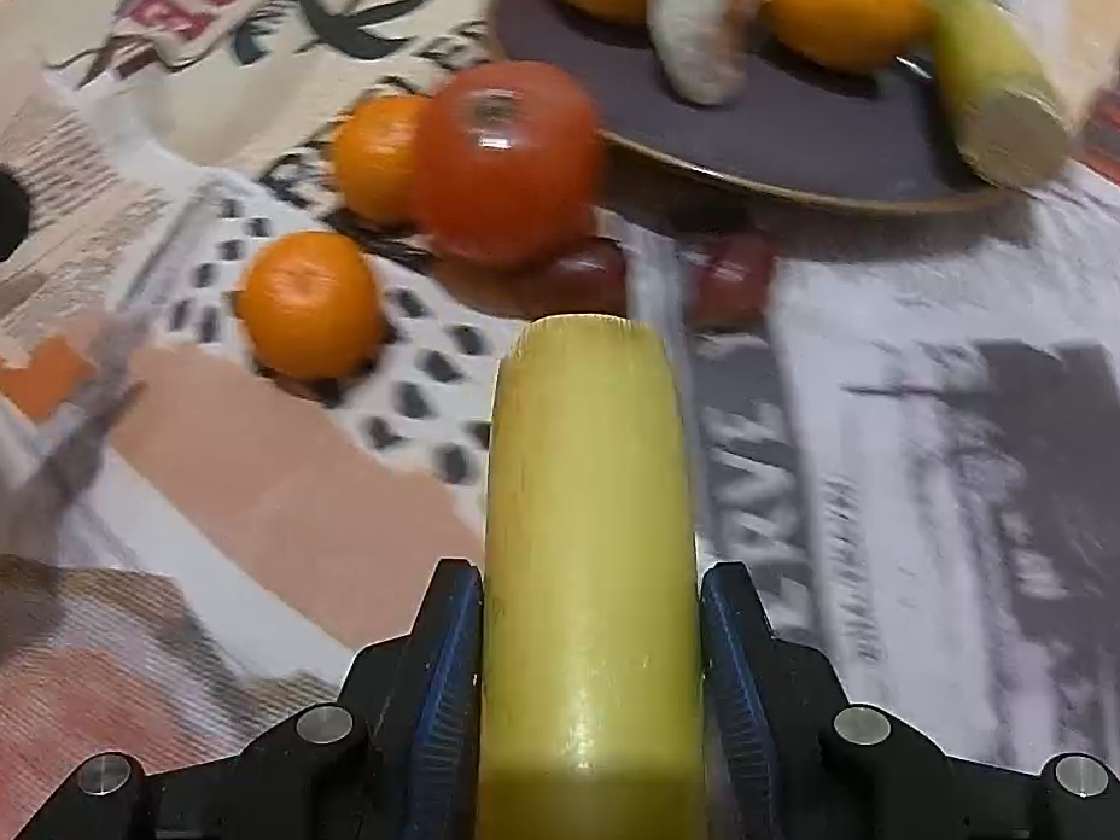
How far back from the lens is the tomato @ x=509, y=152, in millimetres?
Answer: 153
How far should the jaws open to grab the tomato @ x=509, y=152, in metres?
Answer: 0.043
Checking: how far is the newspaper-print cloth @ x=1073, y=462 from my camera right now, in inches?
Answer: 6.4
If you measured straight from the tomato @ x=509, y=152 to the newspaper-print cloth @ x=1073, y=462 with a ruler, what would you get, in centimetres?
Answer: 15.8
